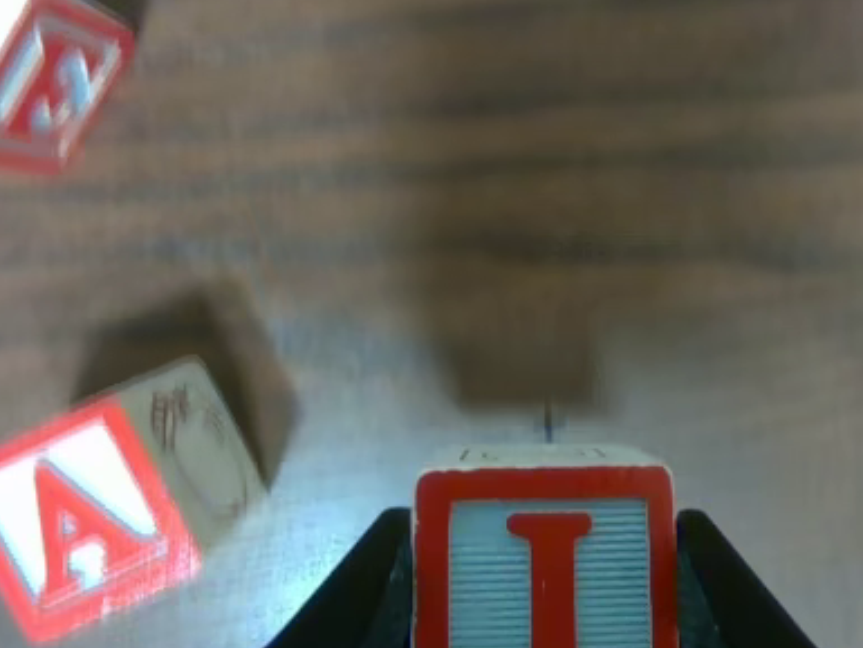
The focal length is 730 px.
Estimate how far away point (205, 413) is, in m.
0.129
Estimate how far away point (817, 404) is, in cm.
14.2
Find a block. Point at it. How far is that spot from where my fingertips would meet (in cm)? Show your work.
Where the fingertips would meet: pixel (532, 550), depth ≈ 9.5 cm
Block: pixel (97, 505), depth ≈ 10.8 cm
Forward = object depth - fingertip depth = 10.8 - 9.5 = 1.3 cm
Right of the fingertips ≈ -6.5 cm
Down from the fingertips ≈ -0.2 cm
Total distance = √(forward² + right² + down²) = √(1.3² + (-6.5)² + (-0.2)²) = 6.6 cm
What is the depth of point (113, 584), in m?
0.109
